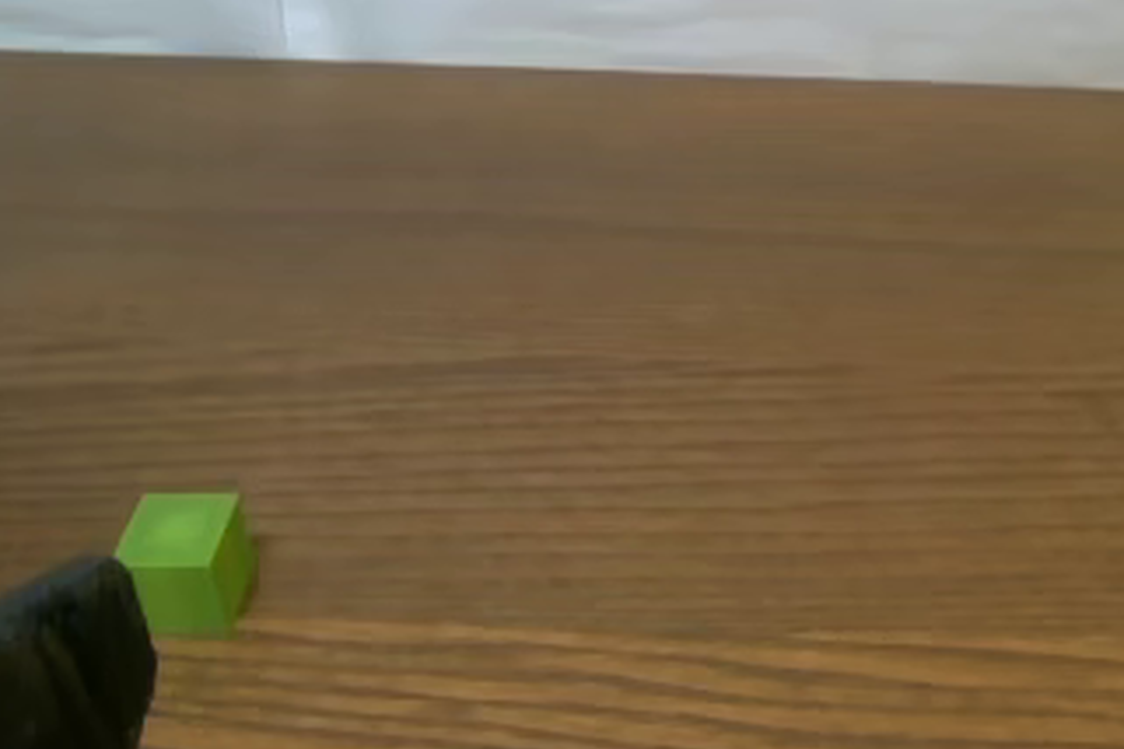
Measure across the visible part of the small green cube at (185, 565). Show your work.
Physical span ≈ 3.6 cm
Endpoints: (185, 495), (185, 631)
Span in pixels = 631 - 495 = 136 px
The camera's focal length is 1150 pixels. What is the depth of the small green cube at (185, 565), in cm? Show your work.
Distance from the camera = focal length * physical span / span in pixels = 1150 * 3.6 / 136 = 30.4 cm
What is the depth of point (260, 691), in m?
0.290
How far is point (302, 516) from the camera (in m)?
0.344
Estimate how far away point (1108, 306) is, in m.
0.453
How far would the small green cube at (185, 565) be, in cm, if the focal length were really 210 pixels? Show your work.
Distance from the camera = focal length * physical span / span in pixels = 210 * 3.6 / 136 = 5.6 cm
